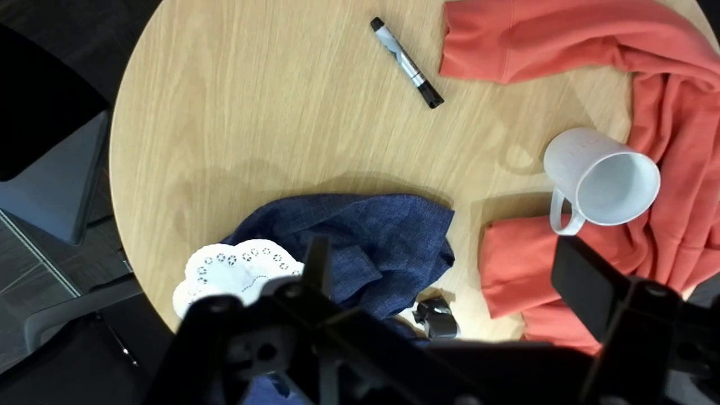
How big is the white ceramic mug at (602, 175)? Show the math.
Real span ≈ 11.7 cm
Endpoints: (597, 130), (608, 225)
Apparent span = sqrt((608 - 597)^2 + (225 - 130)^2) = 96 px
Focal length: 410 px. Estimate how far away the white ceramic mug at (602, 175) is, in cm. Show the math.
Distance = focal length * real span / apparent span = 410 * 11.7 / 96 = 50.0 cm
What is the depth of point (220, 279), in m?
0.580
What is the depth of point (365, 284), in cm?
62.9
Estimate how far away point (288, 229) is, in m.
0.591
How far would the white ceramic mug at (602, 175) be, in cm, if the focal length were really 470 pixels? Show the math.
Distance = focal length * real span / apparent span = 470 * 11.7 / 96 = 57.3 cm
